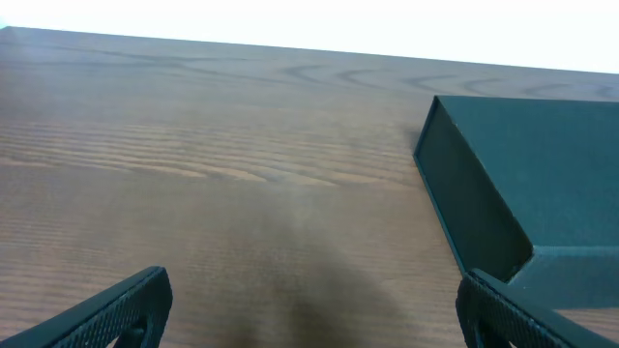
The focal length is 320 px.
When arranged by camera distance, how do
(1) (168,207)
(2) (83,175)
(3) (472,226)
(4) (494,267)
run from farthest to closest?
(2) (83,175), (1) (168,207), (3) (472,226), (4) (494,267)

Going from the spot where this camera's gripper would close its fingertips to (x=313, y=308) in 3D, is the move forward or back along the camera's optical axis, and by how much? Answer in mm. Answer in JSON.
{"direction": "forward", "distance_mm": 136}

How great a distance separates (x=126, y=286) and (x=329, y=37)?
1.888 feet

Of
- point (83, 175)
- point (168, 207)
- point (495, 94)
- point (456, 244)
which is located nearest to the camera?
point (456, 244)

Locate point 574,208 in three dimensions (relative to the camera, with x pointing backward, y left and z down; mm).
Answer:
(-210, -177, 23)

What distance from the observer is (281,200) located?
12.01 inches

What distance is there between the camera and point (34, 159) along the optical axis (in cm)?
32.3

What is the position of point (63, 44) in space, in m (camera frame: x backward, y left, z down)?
(-0.520, 0.418, -0.217)

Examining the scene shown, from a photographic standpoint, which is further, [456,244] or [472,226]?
[456,244]

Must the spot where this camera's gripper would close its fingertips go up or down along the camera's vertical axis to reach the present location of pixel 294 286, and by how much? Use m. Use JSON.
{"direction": "down", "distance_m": 0.053}

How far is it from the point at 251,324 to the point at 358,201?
0.491 ft

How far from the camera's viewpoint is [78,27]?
56.6 cm

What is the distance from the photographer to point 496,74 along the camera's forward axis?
0.555 meters

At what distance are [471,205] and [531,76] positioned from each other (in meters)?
0.460

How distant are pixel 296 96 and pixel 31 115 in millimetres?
327

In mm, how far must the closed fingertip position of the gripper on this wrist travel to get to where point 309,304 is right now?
153

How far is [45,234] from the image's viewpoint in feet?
0.855

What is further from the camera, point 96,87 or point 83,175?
point 96,87

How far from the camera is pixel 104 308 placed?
6.7 cm

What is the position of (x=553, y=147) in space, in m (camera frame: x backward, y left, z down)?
(-0.259, -0.201, -0.023)

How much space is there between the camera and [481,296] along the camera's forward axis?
0.272ft

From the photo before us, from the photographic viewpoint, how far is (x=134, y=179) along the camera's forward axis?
31.2 centimetres

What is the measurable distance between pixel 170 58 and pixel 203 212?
341mm

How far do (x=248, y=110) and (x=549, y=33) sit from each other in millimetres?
564

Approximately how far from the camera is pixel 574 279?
205mm

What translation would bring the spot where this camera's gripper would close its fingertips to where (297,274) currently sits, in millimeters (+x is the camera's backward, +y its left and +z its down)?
(-156, 11, 46)

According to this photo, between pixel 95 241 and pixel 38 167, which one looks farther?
pixel 38 167
